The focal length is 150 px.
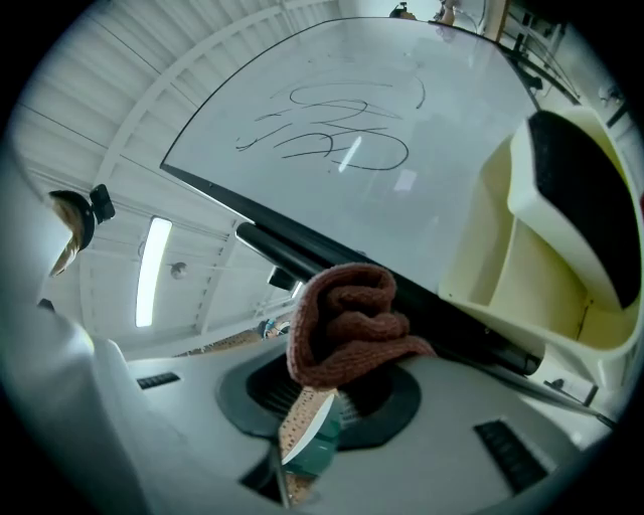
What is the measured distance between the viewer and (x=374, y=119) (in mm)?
118

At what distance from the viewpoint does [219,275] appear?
80.01 inches
